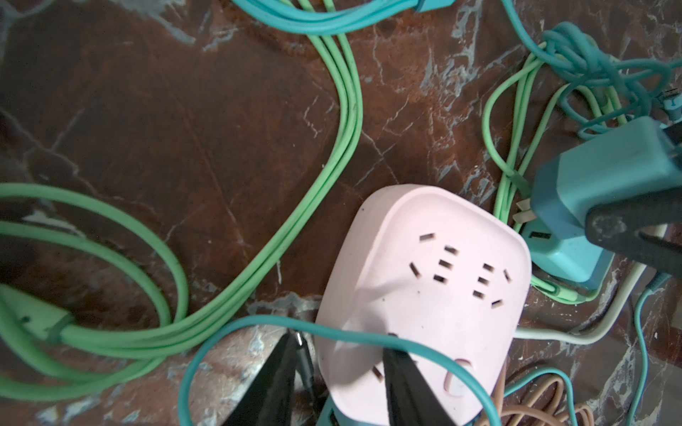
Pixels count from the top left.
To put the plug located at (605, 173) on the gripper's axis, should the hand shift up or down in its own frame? up
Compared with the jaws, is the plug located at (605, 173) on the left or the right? right
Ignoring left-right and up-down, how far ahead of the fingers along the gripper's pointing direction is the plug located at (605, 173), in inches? 1.2
